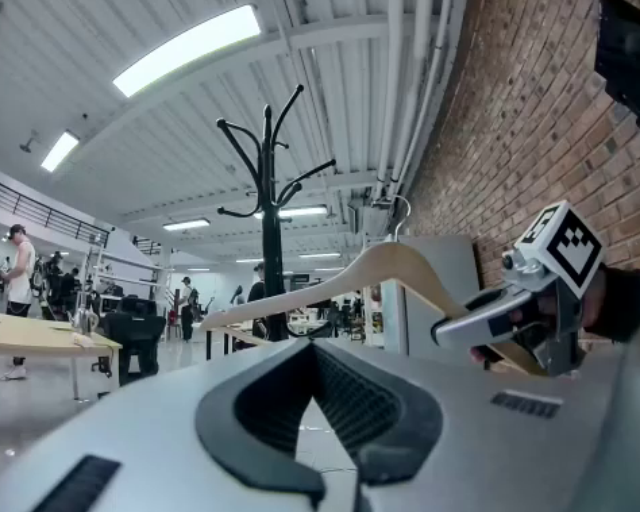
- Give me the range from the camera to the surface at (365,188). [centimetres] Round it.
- 306 centimetres
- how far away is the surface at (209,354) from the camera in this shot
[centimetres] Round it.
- 280 centimetres
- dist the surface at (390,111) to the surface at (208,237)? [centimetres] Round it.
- 430 centimetres
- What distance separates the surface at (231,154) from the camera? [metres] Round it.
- 2.23 metres
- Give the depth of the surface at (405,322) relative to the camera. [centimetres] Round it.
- 109 centimetres
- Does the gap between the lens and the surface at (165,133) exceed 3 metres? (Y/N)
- N
